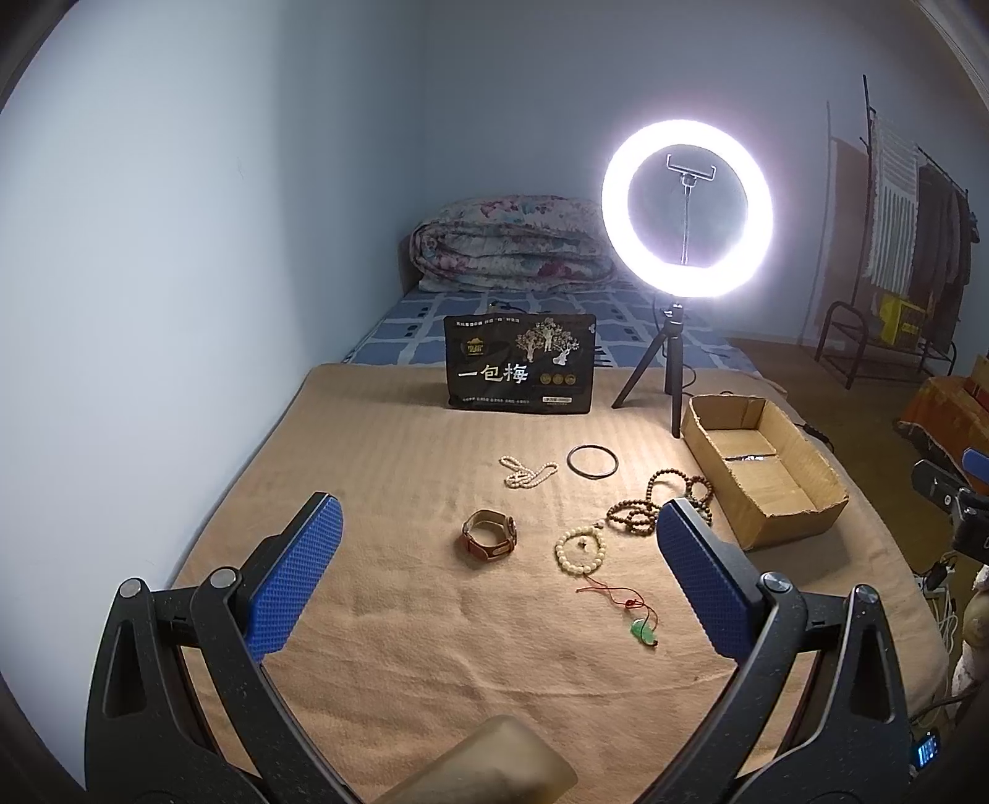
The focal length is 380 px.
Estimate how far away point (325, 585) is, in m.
0.341
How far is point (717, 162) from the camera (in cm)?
39.2
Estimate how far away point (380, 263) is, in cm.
104.5
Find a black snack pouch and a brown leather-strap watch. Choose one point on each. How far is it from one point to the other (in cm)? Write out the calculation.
Black snack pouch: pixel (506, 361), depth ≈ 61.8 cm
Brown leather-strap watch: pixel (489, 554), depth ≈ 38.6 cm
Offset in the image plane ≈ 22.6 cm
Depth offset = 61.8 - 38.6 = 23.2 cm
Straight-line distance = sqrt(offset in the image plane^2 + depth offset^2) = sqrt(22.6^2 + 23.2^2) = 32.4 cm
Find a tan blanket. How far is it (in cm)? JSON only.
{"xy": [413, 643], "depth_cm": 29.6}
